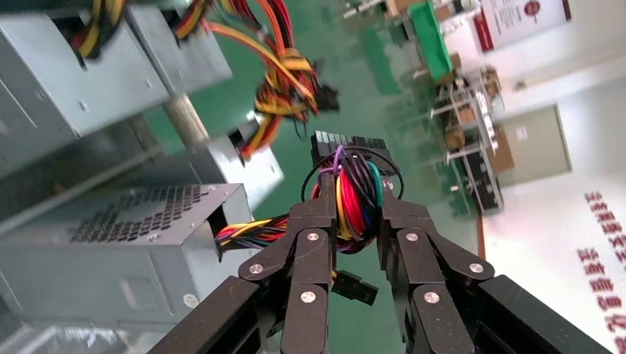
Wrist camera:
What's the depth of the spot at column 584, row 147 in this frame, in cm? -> About 652.4 cm.
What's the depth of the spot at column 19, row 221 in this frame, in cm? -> About 30.0 cm.
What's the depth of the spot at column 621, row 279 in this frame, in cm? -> About 528.2 cm.
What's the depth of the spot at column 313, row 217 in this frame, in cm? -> About 13.2 cm.
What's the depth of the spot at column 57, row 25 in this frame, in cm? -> About 21.7 cm.
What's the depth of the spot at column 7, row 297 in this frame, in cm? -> About 28.1 cm.
